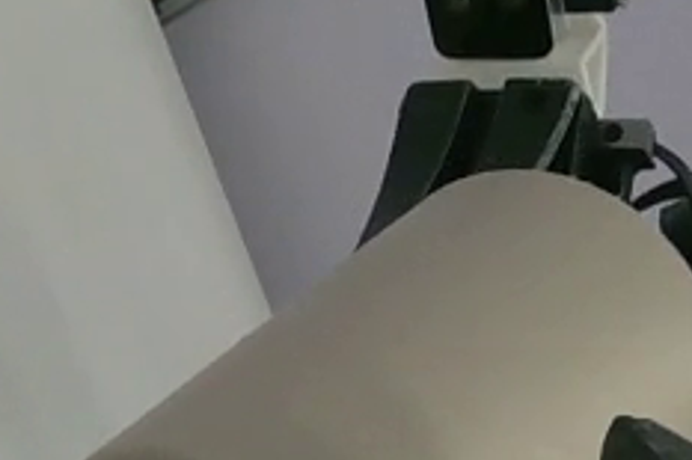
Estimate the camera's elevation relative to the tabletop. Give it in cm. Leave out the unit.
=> 40.6
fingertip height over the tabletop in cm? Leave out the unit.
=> 33.2
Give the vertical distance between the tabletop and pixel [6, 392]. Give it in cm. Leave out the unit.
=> 0.0
